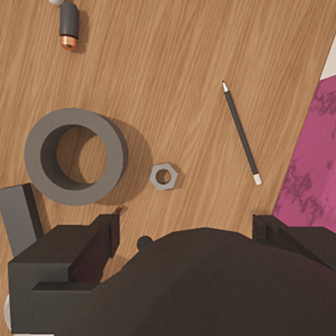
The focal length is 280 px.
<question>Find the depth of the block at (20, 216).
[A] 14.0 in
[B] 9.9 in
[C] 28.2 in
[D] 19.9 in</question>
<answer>[A]</answer>
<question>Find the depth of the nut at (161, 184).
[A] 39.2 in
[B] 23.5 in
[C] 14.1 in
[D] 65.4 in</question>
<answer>[C]</answer>
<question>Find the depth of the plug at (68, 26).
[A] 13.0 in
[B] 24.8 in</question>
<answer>[A]</answer>
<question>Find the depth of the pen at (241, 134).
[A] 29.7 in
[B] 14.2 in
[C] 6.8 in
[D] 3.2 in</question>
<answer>[B]</answer>
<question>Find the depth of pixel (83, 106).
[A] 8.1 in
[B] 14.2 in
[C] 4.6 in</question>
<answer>[B]</answer>
